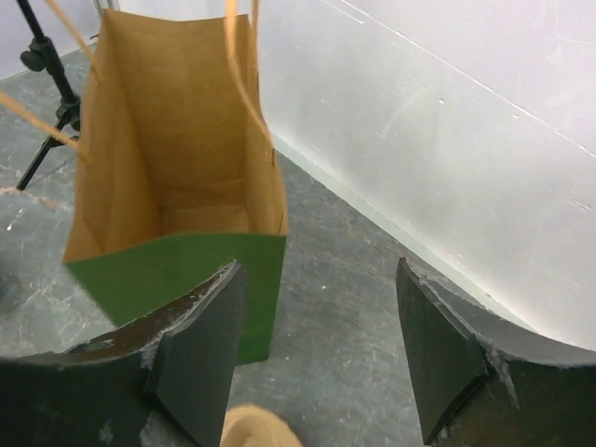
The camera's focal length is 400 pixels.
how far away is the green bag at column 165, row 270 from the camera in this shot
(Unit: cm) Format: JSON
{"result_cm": 22.8}
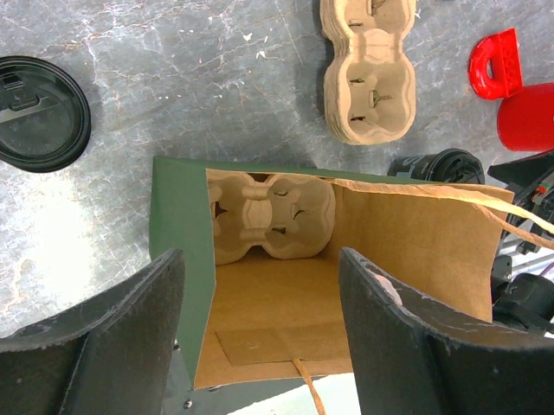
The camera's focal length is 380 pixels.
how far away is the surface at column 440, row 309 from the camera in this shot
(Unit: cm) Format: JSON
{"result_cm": 8.8}
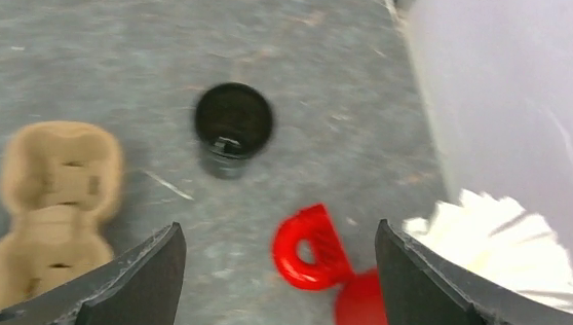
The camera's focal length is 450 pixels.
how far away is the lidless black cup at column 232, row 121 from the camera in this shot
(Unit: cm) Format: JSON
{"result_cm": 48.8}
